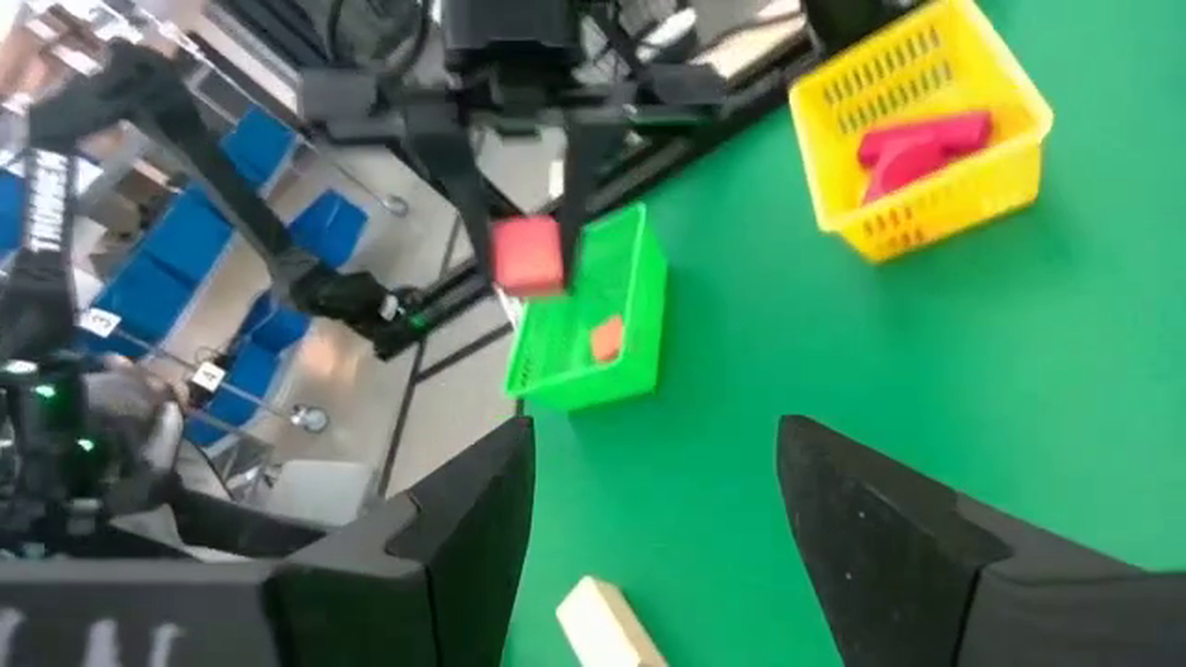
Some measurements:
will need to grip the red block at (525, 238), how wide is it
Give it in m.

~0.032 m

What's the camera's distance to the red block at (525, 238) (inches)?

~11.1 in

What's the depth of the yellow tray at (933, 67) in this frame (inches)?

~15.3 in

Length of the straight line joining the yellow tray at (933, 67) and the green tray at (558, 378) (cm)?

~32.2 cm

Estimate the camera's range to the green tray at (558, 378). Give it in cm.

~41.9 cm

